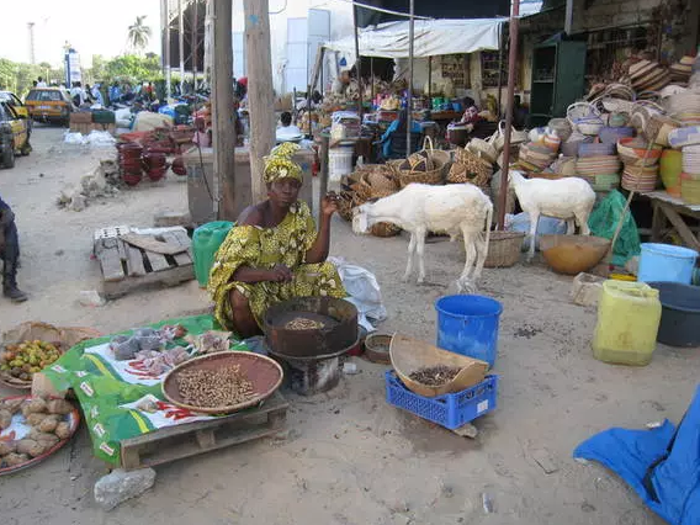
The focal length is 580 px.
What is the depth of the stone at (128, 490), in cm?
285.7
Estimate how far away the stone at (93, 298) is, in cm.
555.5
